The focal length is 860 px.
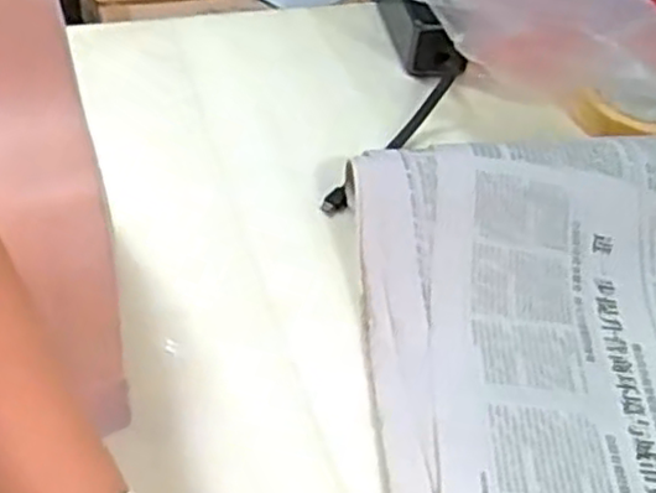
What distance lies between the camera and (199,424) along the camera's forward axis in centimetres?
45.0

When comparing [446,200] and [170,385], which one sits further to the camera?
[446,200]

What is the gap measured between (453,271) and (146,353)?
0.186m

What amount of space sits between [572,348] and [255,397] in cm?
18.6

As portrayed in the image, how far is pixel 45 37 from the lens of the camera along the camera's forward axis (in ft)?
1.241

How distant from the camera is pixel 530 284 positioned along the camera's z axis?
1.740 ft

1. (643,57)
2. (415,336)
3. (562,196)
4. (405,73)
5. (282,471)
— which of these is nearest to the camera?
(282,471)

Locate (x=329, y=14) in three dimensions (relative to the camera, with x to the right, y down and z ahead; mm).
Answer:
(2, -207, 768)

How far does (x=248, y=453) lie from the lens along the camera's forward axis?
1.439 ft

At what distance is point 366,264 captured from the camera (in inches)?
20.45

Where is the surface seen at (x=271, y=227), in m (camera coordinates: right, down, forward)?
(-0.036, -0.012, 0.558)

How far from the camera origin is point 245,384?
1.535 feet

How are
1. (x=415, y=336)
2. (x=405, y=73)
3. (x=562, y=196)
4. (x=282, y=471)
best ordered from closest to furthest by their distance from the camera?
(x=282, y=471) < (x=415, y=336) < (x=562, y=196) < (x=405, y=73)

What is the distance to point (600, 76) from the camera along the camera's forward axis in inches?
23.94

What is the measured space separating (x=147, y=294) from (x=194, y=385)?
2.90 inches

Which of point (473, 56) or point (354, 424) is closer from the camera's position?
point (354, 424)

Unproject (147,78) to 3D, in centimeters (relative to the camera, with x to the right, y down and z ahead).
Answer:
(-13.9, -13.0, 66.8)

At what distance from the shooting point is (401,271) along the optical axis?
1.693 ft

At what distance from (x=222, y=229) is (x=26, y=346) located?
285mm

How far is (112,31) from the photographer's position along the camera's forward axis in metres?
0.732

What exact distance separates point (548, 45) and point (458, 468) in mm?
319

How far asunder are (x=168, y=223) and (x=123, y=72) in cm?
18.6
